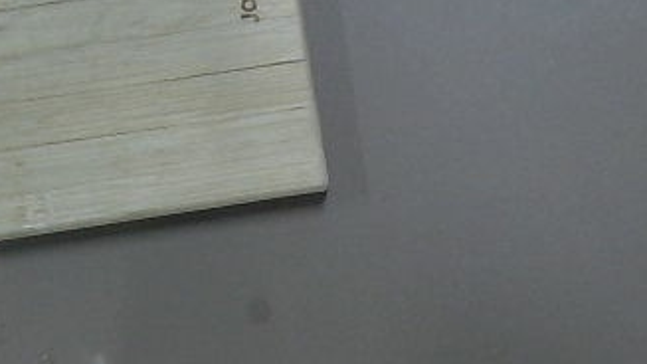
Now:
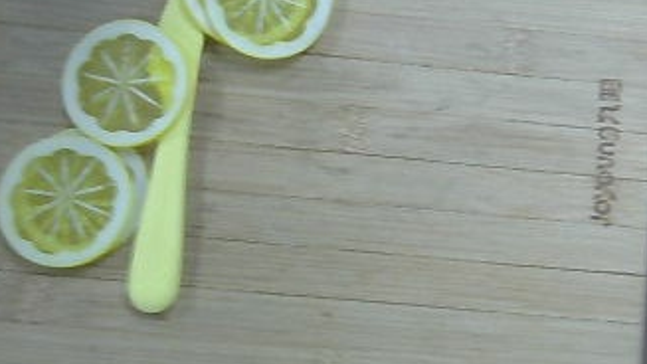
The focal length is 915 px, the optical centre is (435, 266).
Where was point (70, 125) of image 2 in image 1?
out of view
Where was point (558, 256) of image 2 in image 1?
[219, 60]
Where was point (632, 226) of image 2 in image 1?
[281, 16]
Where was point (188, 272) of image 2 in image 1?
out of view
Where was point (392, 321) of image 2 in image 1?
[81, 156]
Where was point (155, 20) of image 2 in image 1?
out of view
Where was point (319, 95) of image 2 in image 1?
out of view
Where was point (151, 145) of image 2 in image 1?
out of view
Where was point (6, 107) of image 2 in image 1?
out of view
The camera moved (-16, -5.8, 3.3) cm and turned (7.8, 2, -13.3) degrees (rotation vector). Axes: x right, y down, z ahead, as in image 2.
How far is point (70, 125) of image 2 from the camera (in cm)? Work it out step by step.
Match in image 1: out of view, so can't triangulate
Estimated depth ≈ 41.3 cm
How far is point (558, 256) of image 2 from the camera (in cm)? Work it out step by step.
Match in image 1: (219, 60)
Lens distortion: small
With the camera's turn undone = (219, 60) rotated by (-7.8, -2, 13.3) degrees = (229, 139)
Shift in x = 229 - 558 = -329 px
Pixels from centre = 229 - 435 = -206 px
Depth = (focal length · move right - pixels from centre · move ahead) / shift = (915 · (-16) - (-206) · 3.3) / (-329) = (-14640 - (-679.8)) / (-329) = -13960.2 / (-329) = 42.4 cm
